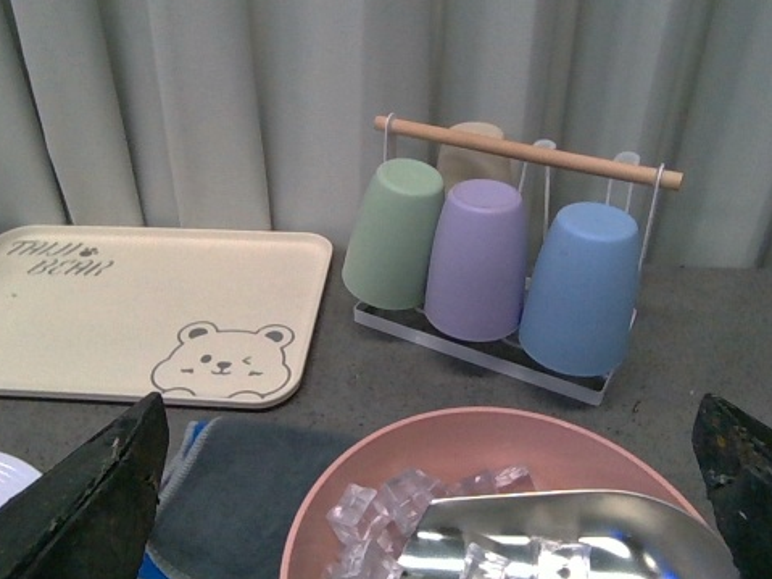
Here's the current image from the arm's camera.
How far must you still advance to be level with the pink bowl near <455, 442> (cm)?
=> 18.6 centimetres.
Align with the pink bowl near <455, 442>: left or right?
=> Right.
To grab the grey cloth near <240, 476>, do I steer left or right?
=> Left.
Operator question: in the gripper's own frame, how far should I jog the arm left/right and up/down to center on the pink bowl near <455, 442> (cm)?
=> 4.2 centimetres to the right / 19.6 centimetres down.
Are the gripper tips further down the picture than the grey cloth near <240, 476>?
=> No.
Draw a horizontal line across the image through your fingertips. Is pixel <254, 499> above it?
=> No.
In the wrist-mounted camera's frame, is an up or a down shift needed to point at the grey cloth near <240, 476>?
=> Down.
